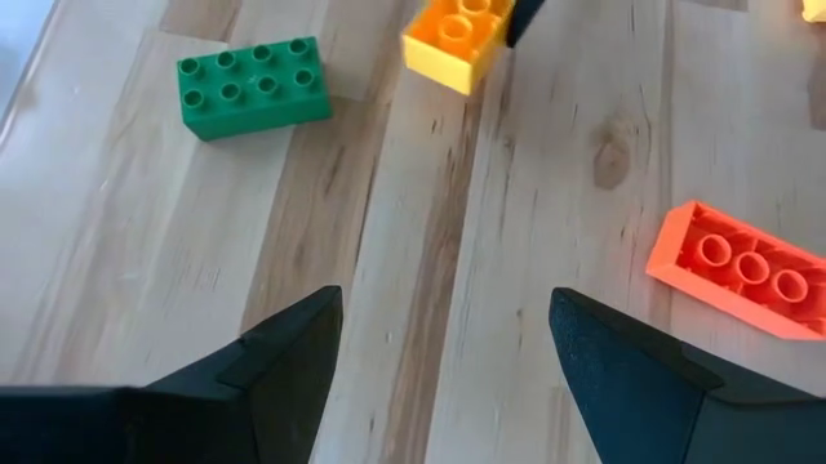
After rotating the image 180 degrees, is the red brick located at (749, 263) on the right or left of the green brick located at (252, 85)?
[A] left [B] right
[A] left
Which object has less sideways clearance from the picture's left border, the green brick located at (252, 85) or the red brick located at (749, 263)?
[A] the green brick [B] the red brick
[A] the green brick
